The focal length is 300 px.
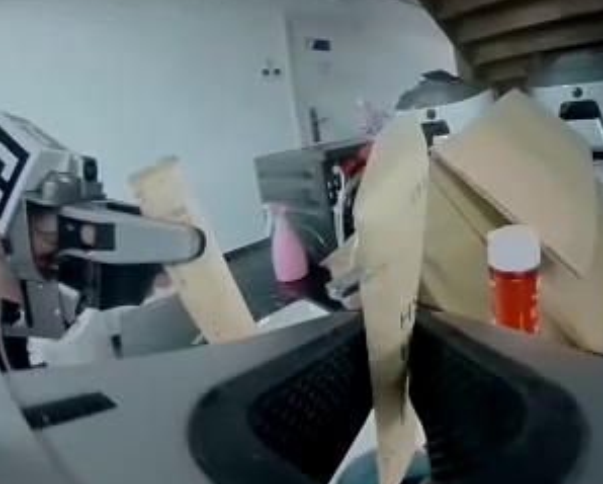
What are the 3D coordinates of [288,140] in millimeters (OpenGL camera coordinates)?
(-147, 902, -2736)

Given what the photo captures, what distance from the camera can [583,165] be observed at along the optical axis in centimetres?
42.3

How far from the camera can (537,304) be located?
28.2 centimetres

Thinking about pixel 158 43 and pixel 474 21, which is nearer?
pixel 474 21

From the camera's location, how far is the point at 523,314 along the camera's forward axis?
287 mm

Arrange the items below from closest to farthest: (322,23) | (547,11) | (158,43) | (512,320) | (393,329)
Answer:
(393,329)
(512,320)
(547,11)
(158,43)
(322,23)

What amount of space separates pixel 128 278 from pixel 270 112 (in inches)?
102.20

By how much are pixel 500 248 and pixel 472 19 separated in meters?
2.29

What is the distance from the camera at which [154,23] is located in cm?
196.4

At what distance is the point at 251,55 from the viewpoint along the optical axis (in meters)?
2.38

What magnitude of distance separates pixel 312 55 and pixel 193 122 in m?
1.31

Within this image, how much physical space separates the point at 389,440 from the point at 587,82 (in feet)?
4.52

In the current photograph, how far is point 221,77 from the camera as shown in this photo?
2.32 meters

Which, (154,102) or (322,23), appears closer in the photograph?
(154,102)

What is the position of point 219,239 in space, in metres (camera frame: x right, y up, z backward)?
(-0.669, 0.005, -2.632)

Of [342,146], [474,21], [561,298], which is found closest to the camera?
[561,298]

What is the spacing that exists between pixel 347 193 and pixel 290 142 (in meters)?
1.99

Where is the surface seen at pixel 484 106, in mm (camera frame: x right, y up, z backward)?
(868, 634, -1184)

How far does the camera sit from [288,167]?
3.578ft

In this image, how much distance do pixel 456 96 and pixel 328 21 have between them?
85.14 inches

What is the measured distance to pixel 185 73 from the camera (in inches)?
85.78

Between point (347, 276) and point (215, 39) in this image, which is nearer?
point (347, 276)

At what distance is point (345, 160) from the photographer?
2.996 feet
